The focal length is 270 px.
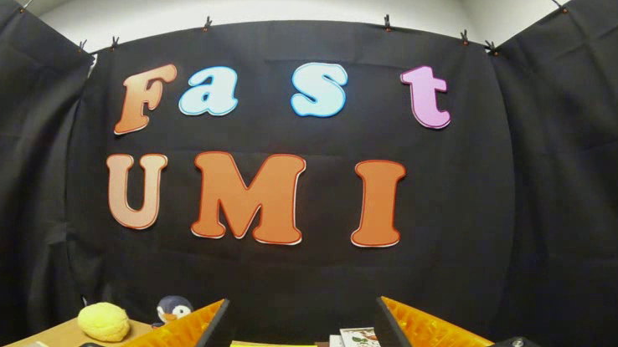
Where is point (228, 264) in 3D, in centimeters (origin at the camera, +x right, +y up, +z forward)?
(-26.3, -34.1, 82.9)

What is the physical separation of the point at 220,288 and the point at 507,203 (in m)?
1.07

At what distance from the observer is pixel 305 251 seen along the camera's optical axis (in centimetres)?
82.0

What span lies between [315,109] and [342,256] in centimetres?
54.9

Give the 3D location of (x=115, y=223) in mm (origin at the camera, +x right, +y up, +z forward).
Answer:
(-785, -215, 897)

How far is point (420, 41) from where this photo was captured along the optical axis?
0.94m

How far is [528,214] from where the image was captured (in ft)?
2.50

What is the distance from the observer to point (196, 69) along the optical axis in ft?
3.20

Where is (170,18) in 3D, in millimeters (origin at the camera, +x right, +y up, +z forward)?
(-795, 1060, 1213)

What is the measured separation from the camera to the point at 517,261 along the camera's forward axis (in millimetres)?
751

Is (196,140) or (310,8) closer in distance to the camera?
(196,140)

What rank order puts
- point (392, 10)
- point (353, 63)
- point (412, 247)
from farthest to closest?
1. point (392, 10)
2. point (353, 63)
3. point (412, 247)

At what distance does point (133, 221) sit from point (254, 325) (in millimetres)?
632

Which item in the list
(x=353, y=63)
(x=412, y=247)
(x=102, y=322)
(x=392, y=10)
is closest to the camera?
(x=102, y=322)

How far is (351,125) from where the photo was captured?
0.88 meters

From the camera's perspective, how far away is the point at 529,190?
768 millimetres

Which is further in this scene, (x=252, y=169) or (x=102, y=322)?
(x=252, y=169)

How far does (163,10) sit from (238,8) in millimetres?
537

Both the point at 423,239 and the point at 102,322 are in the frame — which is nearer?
the point at 102,322

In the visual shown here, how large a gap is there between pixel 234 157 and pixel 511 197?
1006 mm

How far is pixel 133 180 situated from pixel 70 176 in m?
0.42

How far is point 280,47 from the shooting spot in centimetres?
96.0

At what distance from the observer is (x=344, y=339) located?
0.59m
